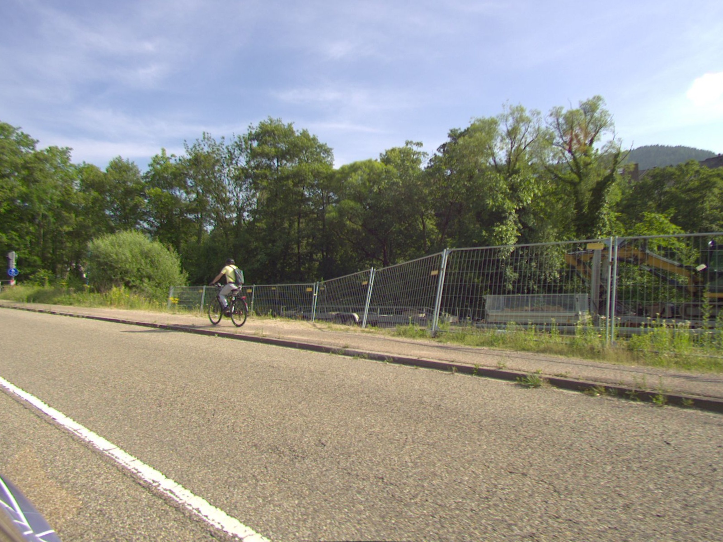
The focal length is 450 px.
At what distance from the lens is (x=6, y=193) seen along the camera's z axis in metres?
37.4

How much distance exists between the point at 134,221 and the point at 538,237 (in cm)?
3662

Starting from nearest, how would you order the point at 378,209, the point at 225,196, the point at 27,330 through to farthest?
1. the point at 27,330
2. the point at 378,209
3. the point at 225,196

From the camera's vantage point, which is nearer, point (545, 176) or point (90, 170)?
point (545, 176)

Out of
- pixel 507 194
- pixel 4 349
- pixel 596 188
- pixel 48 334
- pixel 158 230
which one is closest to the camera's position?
pixel 4 349

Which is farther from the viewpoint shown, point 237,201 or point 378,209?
point 237,201

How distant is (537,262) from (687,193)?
132ft

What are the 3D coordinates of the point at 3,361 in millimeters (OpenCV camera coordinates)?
(-6502, 1596, 8264)

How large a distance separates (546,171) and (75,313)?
25314 mm

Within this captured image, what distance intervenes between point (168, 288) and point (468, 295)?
1726cm

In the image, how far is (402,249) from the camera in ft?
107

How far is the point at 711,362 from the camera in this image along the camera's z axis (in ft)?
20.7

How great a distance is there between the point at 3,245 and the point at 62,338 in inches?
1427

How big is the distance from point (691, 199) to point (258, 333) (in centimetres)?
5809

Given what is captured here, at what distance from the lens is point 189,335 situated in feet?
36.5

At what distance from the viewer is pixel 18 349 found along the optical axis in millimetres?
9582

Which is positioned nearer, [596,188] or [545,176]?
[596,188]

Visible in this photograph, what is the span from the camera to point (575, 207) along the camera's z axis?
85.0 feet

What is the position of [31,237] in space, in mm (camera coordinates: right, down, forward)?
(-27803, -2747, 38326)

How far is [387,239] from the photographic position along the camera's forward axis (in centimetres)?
3077

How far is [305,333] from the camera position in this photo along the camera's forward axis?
10.4 m

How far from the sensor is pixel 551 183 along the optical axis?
28.1m

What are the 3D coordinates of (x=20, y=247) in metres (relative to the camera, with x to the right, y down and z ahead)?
(-29.99, -2.01, 40.02)
